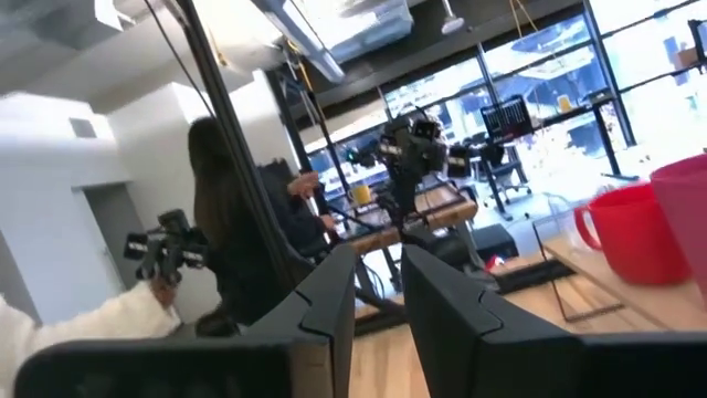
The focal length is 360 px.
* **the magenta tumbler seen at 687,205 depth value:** 0.27 metres
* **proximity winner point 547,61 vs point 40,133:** Point 40,133
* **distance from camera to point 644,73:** 3.90 metres
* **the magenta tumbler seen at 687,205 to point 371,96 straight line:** 4.52 metres
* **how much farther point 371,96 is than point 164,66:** 0.89 metres
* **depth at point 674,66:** 3.83 metres
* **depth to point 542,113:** 4.13 metres
